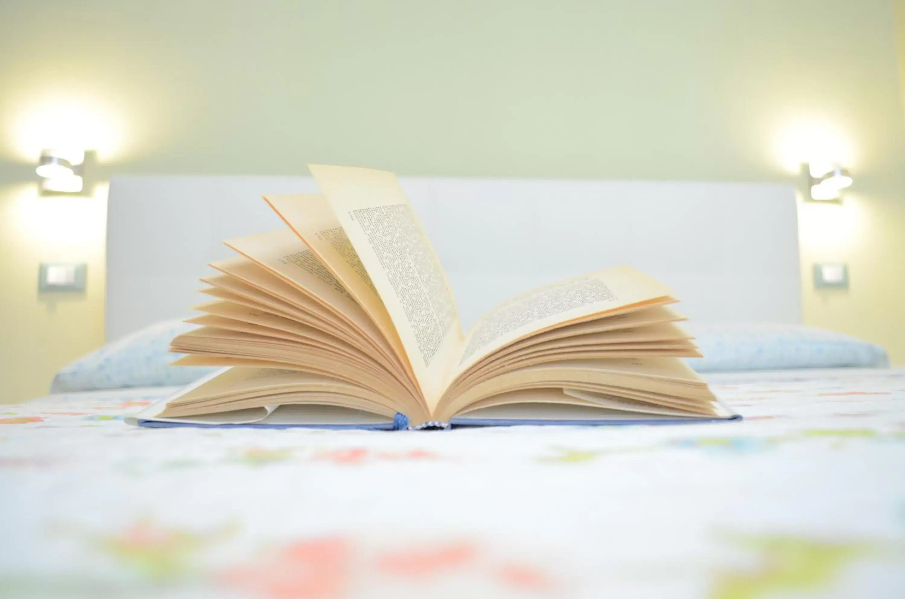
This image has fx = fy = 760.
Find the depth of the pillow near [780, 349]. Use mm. 1572 millimeters.
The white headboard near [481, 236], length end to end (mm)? 1835 millimeters.
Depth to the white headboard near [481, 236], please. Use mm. Depth: 2031 millimeters.
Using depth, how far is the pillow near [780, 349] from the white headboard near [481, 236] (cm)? My estimate is 80.2 centimeters.
